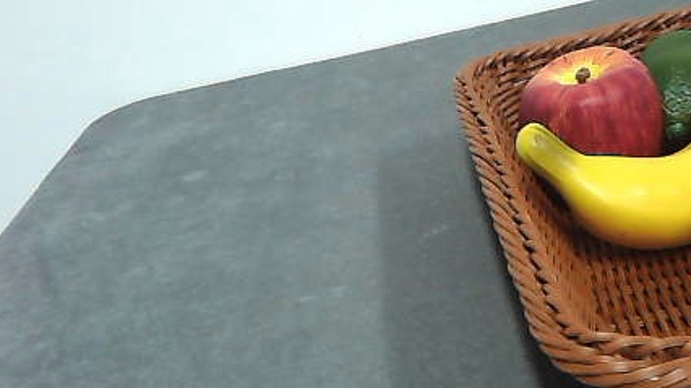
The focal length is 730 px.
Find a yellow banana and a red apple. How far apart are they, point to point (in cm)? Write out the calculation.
Yellow banana: at (677, 198), depth ≈ 30.6 cm
Red apple: at (594, 96), depth ≈ 33.5 cm
Difference in the image plane ≈ 5.7 cm
Depth difference = 33.5 - 30.6 = 2.9 cm
Straight-line distance = sqrt(difference in the image plane^2 + depth difference^2) = sqrt(5.7^2 + 2.9^2) = 6.4 cm
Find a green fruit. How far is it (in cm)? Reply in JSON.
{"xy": [686, 60], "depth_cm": 37.8}
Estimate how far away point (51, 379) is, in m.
0.359
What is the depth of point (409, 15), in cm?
68.8
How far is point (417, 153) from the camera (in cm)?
49.6
